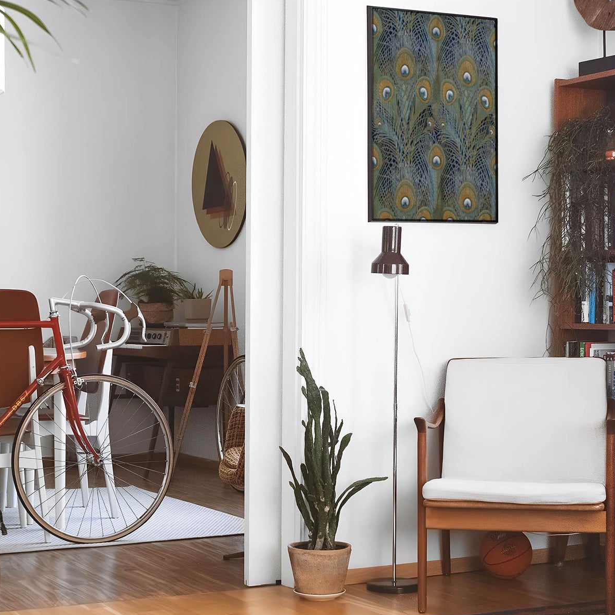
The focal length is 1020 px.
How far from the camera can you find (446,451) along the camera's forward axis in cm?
370

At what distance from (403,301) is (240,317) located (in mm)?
2684

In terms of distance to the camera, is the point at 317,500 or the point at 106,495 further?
the point at 106,495

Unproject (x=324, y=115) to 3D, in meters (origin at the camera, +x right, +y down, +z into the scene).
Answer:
(0.06, -0.68, 3.63)

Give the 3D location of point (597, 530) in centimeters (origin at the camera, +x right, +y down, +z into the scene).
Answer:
(90, 70, 321)

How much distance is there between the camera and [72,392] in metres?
4.15

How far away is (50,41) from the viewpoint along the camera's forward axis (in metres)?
6.65

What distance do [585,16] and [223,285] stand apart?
2.60 metres

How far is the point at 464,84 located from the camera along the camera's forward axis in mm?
3937

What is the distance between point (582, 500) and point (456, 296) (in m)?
1.03

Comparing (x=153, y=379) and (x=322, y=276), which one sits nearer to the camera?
(x=322, y=276)

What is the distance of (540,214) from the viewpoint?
411 centimetres

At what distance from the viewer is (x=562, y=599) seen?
11.4 feet

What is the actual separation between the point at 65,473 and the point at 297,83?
2007 millimetres

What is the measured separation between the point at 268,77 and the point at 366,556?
177 centimetres

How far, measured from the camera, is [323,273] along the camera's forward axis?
144 inches

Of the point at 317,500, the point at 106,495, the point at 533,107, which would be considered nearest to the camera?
the point at 317,500

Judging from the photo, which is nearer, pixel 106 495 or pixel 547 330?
pixel 547 330

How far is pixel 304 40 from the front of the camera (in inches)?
142

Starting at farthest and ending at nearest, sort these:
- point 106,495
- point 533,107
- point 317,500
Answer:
point 106,495, point 533,107, point 317,500

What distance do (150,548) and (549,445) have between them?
1.74m

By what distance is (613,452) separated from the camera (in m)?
3.25

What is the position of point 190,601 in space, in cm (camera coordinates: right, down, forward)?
(-39, 98, 343)
